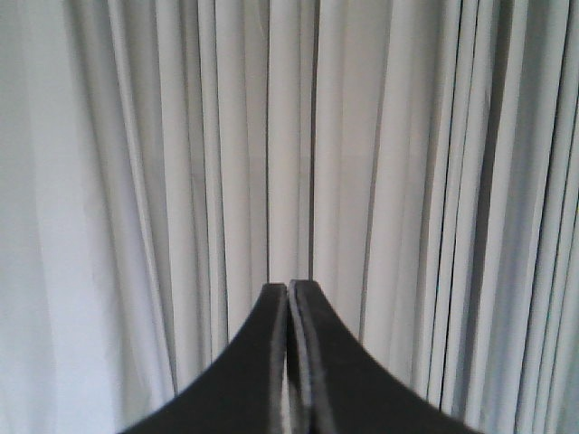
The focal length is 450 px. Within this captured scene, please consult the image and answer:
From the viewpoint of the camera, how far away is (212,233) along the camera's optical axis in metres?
1.08

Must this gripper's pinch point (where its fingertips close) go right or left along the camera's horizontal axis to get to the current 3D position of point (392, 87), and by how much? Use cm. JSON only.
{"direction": "right", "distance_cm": 22.9}

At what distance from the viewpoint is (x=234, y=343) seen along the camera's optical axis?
85mm

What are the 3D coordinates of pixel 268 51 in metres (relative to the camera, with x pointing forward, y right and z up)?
(1.026, -0.048, 0.346)

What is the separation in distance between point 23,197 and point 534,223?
3.788 ft

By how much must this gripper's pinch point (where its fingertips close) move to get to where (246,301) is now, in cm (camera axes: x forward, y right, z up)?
(100.9, -10.8, -22.3)

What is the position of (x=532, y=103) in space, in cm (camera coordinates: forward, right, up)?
(101.7, 54.8, 22.2)

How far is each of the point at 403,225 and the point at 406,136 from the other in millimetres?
230

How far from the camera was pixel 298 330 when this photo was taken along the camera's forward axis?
99 mm

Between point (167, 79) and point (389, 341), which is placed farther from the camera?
point (389, 341)

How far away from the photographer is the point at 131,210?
1.06 meters

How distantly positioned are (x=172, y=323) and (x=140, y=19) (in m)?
0.73

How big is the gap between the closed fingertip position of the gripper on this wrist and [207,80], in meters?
0.95

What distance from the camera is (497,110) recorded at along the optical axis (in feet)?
3.32

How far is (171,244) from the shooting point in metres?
1.08

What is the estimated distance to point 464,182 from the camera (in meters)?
1.03

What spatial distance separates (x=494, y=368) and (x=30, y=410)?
3.741 feet

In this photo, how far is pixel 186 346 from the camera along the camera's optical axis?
45.91 inches

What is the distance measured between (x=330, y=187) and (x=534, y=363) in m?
0.70

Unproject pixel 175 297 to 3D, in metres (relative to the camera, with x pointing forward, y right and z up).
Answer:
(1.117, -0.284, -0.238)

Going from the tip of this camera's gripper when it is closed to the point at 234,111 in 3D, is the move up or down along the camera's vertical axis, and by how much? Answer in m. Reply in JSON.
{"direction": "up", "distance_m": 0.232}

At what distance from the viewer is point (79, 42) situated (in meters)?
0.93

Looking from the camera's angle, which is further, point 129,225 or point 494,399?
point 494,399

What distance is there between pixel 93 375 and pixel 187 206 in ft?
1.45
